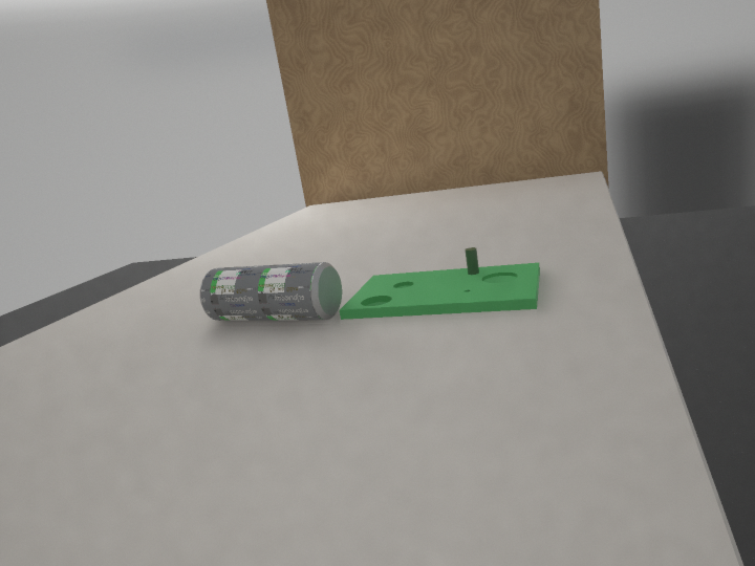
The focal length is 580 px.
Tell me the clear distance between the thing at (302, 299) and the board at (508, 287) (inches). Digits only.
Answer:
0.2
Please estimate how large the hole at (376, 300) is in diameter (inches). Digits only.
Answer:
1.2
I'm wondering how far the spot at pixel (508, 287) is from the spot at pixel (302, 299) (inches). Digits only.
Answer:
7.2
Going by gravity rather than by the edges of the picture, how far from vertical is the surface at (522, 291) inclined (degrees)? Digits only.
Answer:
90
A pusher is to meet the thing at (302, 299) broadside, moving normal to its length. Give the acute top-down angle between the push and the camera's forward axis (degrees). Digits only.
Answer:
23
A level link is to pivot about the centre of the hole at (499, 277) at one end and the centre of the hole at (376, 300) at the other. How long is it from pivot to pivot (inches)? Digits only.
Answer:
4.7
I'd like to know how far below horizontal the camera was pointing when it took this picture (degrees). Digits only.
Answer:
16
